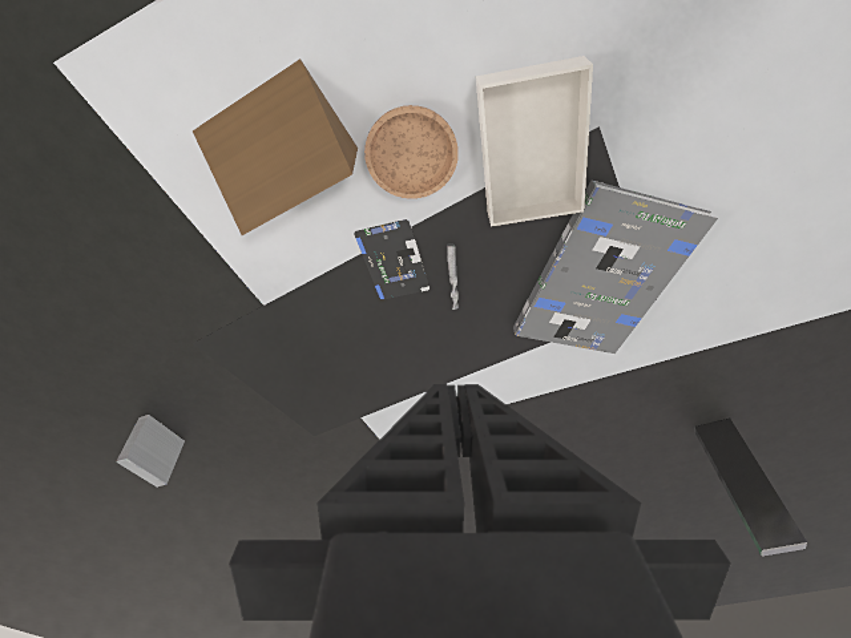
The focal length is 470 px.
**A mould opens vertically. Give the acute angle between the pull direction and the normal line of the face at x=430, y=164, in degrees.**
0°.

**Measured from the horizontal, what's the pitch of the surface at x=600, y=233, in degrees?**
0°.

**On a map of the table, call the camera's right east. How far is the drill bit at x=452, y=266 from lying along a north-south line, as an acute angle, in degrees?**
4°.

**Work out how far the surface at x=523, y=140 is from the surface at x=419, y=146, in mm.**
85 millimetres.

